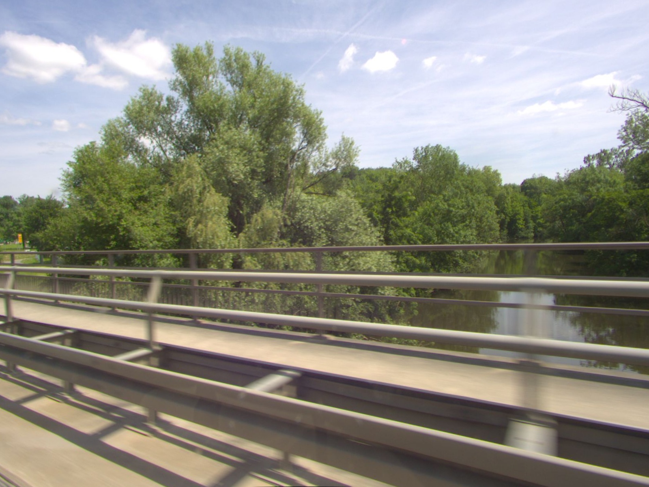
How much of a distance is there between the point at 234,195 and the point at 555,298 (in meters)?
18.5

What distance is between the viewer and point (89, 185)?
16278 millimetres

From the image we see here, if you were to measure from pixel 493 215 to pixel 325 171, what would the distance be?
50.9 metres

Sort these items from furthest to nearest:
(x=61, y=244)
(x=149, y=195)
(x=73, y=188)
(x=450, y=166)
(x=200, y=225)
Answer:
(x=450, y=166), (x=149, y=195), (x=61, y=244), (x=73, y=188), (x=200, y=225)

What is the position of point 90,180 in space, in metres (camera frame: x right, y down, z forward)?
(-11.25, -2.92, 18.55)

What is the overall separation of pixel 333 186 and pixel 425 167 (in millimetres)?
37800

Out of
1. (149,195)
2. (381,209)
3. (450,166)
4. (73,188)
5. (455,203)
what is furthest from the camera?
(450,166)

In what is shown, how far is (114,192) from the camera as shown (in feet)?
54.6

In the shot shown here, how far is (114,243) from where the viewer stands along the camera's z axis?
632 inches

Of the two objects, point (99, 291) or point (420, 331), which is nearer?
point (99, 291)

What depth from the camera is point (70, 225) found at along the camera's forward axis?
51.9 feet

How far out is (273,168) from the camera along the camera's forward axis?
21.9 meters

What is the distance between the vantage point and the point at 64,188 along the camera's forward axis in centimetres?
1828

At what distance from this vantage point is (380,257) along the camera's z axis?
21.2 meters

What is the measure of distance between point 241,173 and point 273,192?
24.0 feet

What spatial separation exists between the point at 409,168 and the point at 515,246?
66.7 meters

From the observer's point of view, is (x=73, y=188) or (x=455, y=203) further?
(x=455, y=203)

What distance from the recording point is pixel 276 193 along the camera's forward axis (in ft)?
84.3

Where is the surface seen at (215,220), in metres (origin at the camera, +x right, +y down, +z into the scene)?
(-4.54, -0.90, 16.42)

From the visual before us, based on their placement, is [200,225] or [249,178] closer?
[200,225]

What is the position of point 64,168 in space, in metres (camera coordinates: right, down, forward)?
(-12.36, -3.45, 18.30)

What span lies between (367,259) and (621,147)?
3825cm

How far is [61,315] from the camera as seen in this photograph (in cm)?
772
